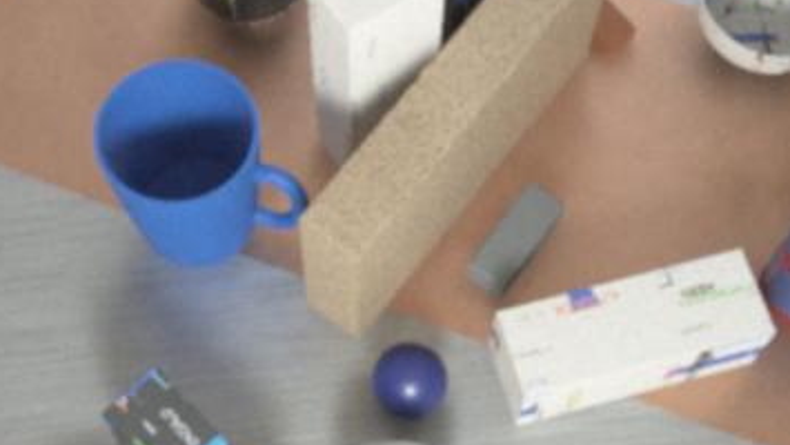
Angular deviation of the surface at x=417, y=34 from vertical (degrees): 0
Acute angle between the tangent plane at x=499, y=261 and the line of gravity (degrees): 90
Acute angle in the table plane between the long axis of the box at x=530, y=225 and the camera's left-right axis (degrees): 55
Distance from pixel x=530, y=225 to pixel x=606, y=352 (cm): 10
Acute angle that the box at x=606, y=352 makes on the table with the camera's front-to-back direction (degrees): 72
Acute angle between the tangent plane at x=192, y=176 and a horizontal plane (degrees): 0
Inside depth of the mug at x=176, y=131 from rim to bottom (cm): 9
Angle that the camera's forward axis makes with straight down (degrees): 25
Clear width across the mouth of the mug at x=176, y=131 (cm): 8
